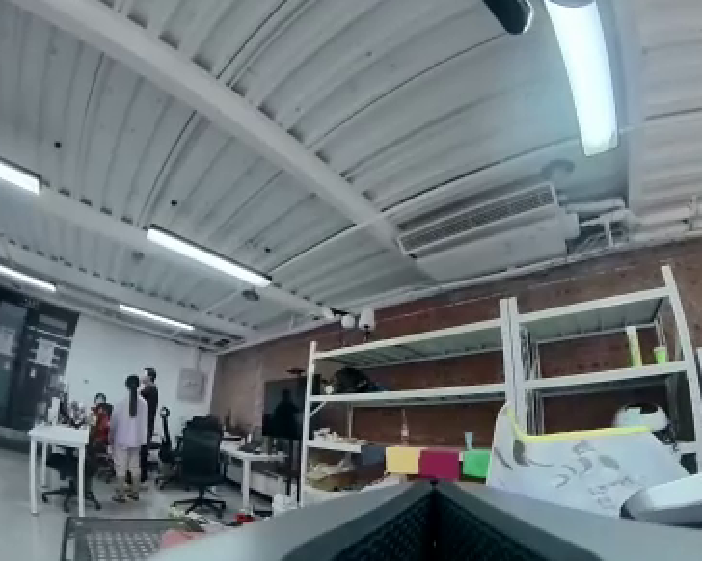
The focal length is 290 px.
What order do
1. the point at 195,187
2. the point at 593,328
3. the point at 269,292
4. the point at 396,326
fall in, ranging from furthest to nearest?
the point at 269,292 > the point at 396,326 > the point at 195,187 > the point at 593,328

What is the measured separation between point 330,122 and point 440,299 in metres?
1.871

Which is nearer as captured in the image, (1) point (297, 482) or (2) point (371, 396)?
(2) point (371, 396)

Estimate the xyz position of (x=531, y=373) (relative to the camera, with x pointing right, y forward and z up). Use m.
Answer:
(1.315, 1.782, -0.662)

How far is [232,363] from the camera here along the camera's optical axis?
19.251ft

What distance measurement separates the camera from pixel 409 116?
1.685m

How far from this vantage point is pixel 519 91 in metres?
1.362

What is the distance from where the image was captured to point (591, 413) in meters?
1.406

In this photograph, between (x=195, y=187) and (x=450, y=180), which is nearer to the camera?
(x=450, y=180)

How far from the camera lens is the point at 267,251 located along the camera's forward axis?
3.236m

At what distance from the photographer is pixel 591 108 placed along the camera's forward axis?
3.144ft

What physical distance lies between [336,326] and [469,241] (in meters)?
2.238

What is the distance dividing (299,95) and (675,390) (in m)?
2.940

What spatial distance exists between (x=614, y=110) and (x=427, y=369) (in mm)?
2394

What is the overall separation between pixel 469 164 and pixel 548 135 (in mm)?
562

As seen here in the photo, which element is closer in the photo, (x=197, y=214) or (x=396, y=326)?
(x=197, y=214)

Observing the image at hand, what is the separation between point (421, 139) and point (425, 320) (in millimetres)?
1725

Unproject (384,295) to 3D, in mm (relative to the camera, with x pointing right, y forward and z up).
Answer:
(376, 3308, -171)

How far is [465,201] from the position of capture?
220.0 centimetres

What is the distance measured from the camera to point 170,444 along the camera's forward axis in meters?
3.944

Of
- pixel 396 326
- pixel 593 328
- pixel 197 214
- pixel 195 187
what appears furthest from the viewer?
pixel 396 326

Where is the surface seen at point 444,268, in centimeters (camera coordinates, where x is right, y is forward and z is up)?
(81.5, 249.5, 11.9)

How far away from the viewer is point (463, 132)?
1693 mm
